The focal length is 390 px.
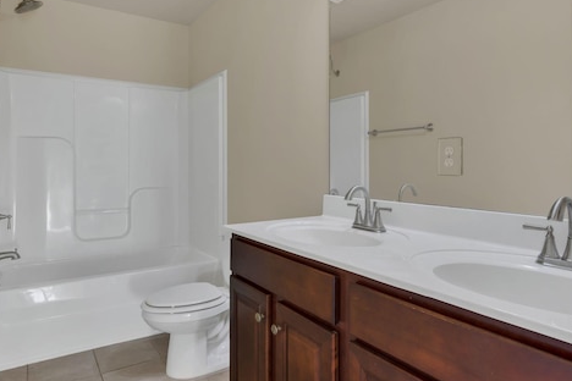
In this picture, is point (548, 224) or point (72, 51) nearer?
point (548, 224)

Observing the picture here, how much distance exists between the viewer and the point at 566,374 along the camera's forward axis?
0.66 metres

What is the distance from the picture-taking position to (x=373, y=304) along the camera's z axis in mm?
1016

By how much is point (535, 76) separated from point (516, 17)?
209mm

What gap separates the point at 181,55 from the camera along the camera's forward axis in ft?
11.7

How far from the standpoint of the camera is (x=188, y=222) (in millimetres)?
3624

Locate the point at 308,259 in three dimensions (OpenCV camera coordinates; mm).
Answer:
(70, 214, 1249)

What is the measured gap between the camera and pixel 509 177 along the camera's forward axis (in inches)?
51.2

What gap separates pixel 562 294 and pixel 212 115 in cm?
258

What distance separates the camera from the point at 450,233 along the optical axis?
1.44 meters

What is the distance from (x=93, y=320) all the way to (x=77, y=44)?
7.06ft

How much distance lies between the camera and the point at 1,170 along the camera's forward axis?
2.85 metres

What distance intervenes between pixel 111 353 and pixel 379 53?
2.35m

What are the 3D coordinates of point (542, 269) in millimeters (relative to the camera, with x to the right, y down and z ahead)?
(655, 199, 1037)

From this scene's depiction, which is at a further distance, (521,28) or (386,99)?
(386,99)

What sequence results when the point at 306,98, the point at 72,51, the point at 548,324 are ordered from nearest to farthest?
the point at 548,324
the point at 306,98
the point at 72,51

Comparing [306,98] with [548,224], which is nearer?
[548,224]

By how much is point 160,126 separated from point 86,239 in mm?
1160

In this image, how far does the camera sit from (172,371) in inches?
88.1

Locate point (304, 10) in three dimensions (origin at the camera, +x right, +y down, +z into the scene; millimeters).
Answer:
(101, -969, 2045)

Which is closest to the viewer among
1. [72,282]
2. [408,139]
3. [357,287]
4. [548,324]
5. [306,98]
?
[548,324]

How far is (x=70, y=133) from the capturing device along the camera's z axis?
3142 millimetres

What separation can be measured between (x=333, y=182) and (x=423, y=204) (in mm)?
502
